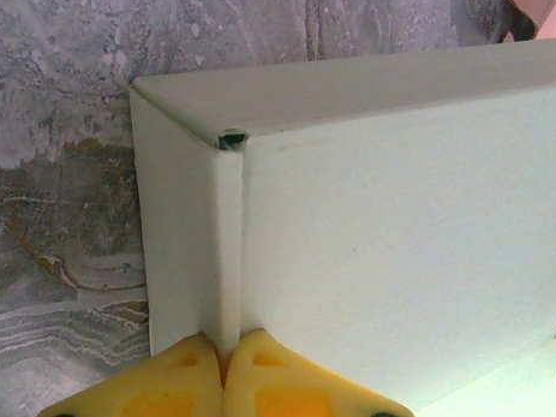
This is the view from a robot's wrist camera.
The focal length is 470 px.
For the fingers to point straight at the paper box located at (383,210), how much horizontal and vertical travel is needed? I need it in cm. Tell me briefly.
The move is 3 cm right and 3 cm up.
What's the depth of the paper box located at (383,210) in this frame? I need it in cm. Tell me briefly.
It's 9 cm away.
